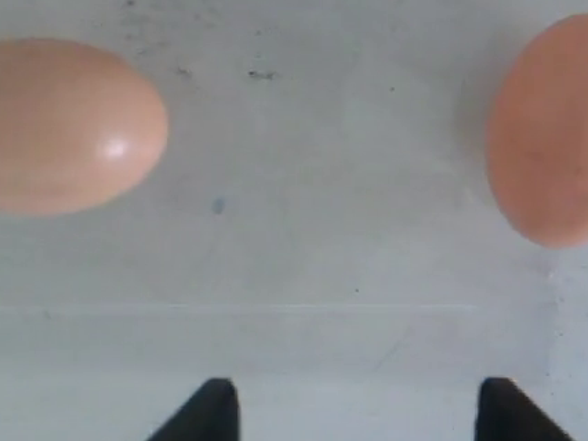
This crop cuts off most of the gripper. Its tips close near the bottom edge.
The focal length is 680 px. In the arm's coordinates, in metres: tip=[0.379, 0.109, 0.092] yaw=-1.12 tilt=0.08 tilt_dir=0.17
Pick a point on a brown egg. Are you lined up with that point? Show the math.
Brown egg: pixel (44, 126)
Going straight down, the gripper lands at: (351, 267)
Error right in the picture ~ -0.066 m
Error up in the picture ~ 0.047 m
Picture right, in the arm's axes = (cos(yaw), sin(yaw)) = (cos(-1.12), sin(-1.12)) = (0.436, -0.900)
Picture up, in the arm's axes = (-sin(yaw), cos(yaw)) = (0.900, 0.436)
Move = error right * picture right + error up * picture up = -0.066 * (0.436, -0.900) + 0.047 * (0.900, 0.436) = (0.014, 0.080) m
Goal = tip + move = (0.379, 0.109) + (0.014, 0.080) = (0.393, 0.189) m
Distance to move = sqrt(0.014**2 + 0.080**2) = 0.081 m
Lined up (within 0.02 m)? 0.081 >= 0.02, so no
